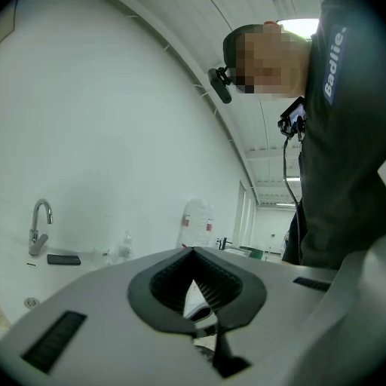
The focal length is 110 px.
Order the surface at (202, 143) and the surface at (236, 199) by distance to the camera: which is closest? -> The surface at (202, 143)
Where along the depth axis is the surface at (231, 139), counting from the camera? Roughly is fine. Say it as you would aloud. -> Seven feet
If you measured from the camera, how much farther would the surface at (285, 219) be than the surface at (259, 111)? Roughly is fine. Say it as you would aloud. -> Eight feet
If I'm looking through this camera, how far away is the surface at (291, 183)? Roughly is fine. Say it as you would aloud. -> Ten feet
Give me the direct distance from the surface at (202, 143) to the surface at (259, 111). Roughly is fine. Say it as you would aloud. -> Four feet
